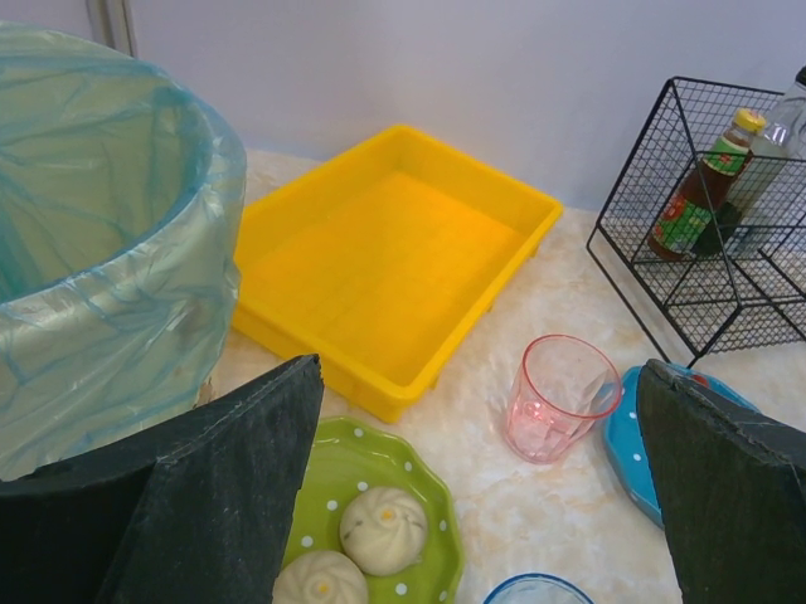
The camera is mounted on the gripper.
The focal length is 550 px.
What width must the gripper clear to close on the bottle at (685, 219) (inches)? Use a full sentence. A grasp on the bottle at (685, 219) requires a jaw opening of about 1.9 inches.
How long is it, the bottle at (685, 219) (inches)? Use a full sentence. The true length of the bottle at (685, 219), not its pixel size, is 7.6 inches.
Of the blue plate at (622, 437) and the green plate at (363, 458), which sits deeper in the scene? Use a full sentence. Between the blue plate at (622, 437) and the green plate at (363, 458), the greater distance from the camera belongs to the blue plate.
